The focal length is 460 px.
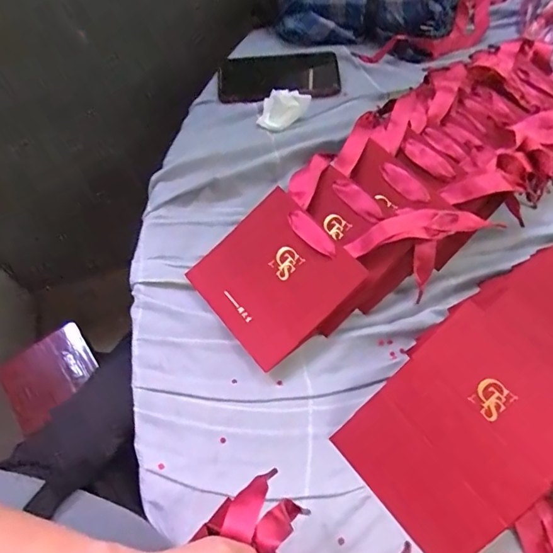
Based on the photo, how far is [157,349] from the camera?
0.470m

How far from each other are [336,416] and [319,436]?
24mm

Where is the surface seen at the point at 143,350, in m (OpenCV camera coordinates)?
(-0.136, 0.076, 0.468)

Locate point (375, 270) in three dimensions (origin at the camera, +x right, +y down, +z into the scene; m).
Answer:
(0.096, -0.006, 0.444)

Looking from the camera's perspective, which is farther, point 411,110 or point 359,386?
point 411,110

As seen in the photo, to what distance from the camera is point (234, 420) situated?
0.436m

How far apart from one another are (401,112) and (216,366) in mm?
336

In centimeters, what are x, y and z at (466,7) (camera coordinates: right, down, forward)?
(27.0, -38.2, 64.8)

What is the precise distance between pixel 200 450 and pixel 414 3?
61.6 cm

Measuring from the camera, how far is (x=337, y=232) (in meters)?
0.476

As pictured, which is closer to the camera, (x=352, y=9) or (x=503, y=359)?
(x=503, y=359)

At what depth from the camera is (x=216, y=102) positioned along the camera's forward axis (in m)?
0.617

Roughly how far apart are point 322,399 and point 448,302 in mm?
164

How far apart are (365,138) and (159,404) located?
351 millimetres

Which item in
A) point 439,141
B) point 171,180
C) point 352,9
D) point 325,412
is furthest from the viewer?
point 352,9

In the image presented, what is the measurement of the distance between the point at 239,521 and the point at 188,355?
0.201m

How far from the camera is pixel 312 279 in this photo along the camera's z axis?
0.455m

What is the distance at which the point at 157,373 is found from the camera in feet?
1.508

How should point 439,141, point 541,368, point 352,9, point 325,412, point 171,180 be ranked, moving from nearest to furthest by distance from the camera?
point 541,368 → point 325,412 → point 439,141 → point 171,180 → point 352,9

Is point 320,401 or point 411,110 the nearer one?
point 320,401

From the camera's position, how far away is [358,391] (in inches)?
17.45

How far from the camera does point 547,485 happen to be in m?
0.355

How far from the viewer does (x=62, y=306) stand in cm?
77.6
